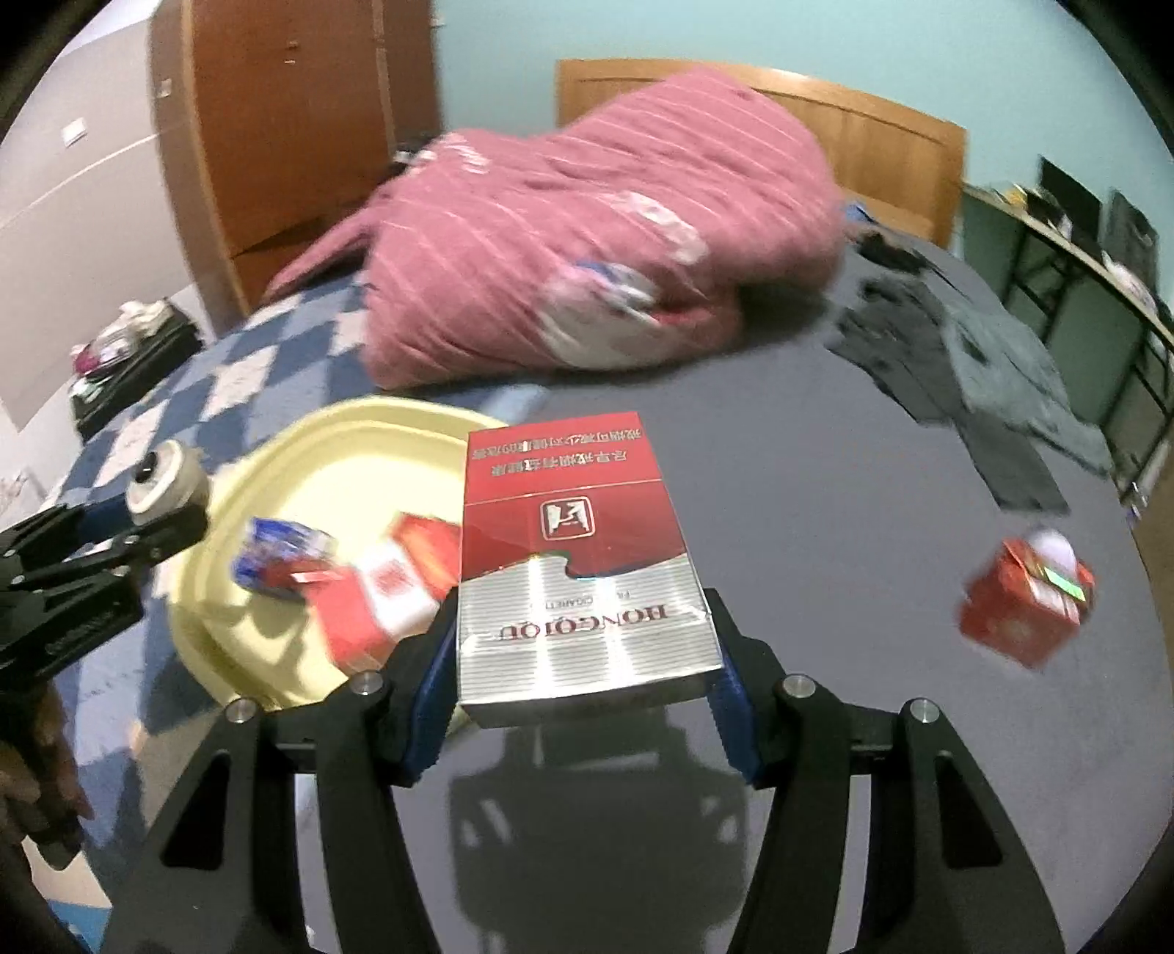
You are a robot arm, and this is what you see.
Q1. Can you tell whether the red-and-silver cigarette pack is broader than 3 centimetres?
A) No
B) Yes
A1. B) Yes

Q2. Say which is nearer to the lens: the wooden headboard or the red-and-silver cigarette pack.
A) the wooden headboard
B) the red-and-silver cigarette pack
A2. B) the red-and-silver cigarette pack

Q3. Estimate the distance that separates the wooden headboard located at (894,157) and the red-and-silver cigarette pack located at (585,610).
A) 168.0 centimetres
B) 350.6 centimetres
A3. A) 168.0 centimetres

